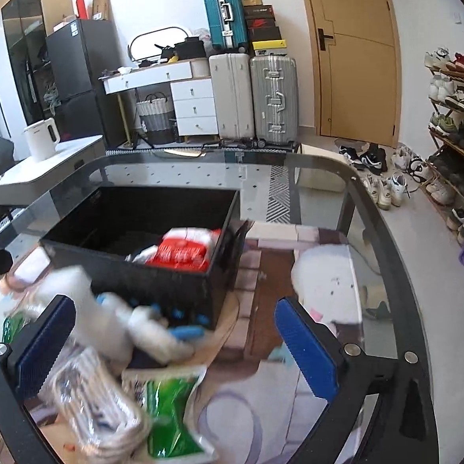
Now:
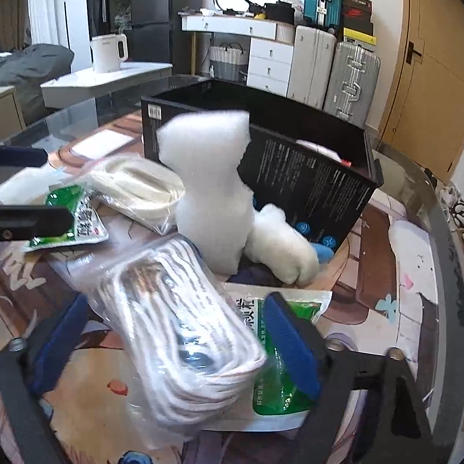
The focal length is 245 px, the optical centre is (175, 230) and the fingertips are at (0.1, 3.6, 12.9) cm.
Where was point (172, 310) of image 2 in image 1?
[87, 397]
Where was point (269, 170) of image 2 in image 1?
[132, 282]
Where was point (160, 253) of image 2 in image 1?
[78, 360]
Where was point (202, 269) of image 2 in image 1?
[101, 368]
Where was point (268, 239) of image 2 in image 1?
[138, 336]
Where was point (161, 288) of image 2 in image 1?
[80, 384]
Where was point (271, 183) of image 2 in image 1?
[138, 289]
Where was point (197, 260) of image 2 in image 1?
[95, 361]
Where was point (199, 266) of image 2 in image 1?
[99, 366]
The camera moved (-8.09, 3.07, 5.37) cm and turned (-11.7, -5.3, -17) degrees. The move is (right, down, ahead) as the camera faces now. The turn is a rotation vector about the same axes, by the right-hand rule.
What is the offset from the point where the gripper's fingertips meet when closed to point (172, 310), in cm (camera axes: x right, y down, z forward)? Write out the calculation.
In image 1: (87, 397)
Lens distortion: too large to triangulate
Depth ~ 10.7 cm
Right of the camera = (x - centre x) * depth / focal length = (172 - 175) * 10.7 / 245 = -0.1 cm
Down from the camera = (y - centre y) * depth / focal length = (310 - 230) * 10.7 / 245 = 3.5 cm
From the fingertips = (right, down, depth) - fingertips = (-0.1, 3.5, 10.7) - (0.1, 3.6, 12.9) = (-0.2, -0.1, -2.2) cm
Between the fingers? yes
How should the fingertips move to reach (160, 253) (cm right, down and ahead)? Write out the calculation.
In image 1: (78, 360)
Lens distortion: too large to triangulate
Depth ~ 13.3 cm
Right of the camera = (x - centre x) * depth / focal length = (160 - 175) * 13.3 / 245 = -0.8 cm
Down from the camera = (y - centre y) * depth / focal length = (253 - 230) * 13.3 / 245 = 1.2 cm
From the fingertips = (right, down, depth) - fingertips = (-0.8, 1.2, 13.3) - (0.1, 3.6, 12.9) = (-0.9, -2.4, 0.4) cm
Between the fingers? no
